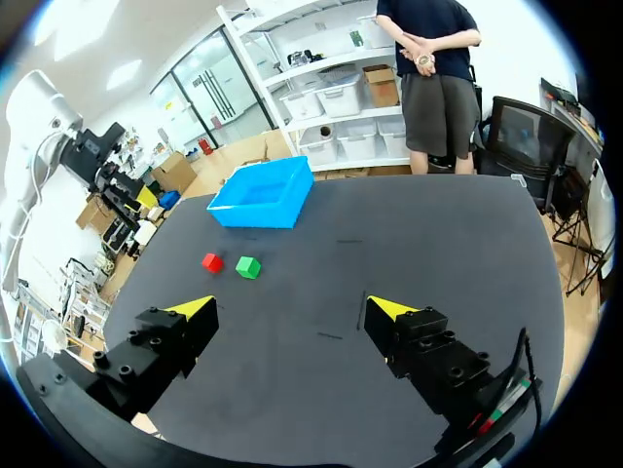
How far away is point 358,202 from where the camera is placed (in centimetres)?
39.7

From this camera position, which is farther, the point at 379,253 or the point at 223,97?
the point at 223,97

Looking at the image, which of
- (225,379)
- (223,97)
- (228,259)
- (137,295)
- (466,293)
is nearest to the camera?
(466,293)

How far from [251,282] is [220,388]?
0.674 feet

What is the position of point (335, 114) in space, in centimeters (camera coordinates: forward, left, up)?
(120.4, -23.4, 74.9)

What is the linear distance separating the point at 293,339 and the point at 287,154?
2.267 m

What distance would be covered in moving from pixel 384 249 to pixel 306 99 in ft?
4.398

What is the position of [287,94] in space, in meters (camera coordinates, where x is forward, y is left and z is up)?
(1.372, 0.097, 1.050)

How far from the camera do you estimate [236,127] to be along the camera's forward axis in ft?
11.420

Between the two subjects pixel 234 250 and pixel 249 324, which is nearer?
pixel 249 324

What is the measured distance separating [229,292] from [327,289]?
0.192 m

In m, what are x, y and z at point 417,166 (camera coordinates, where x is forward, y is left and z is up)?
(1.000, -0.666, 0.351)

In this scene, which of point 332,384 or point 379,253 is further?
point 379,253

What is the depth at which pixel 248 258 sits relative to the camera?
36.5cm

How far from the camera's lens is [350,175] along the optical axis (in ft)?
5.172

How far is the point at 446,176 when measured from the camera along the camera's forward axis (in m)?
0.344

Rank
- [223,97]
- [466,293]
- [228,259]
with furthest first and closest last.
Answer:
[223,97] > [228,259] > [466,293]

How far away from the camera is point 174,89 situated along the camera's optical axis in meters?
2.917

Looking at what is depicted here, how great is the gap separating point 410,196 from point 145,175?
14.006 ft

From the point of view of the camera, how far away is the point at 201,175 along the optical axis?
308.6 centimetres

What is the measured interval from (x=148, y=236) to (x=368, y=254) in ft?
9.187

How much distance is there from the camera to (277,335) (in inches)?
10.84

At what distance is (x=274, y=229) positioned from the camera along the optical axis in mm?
439
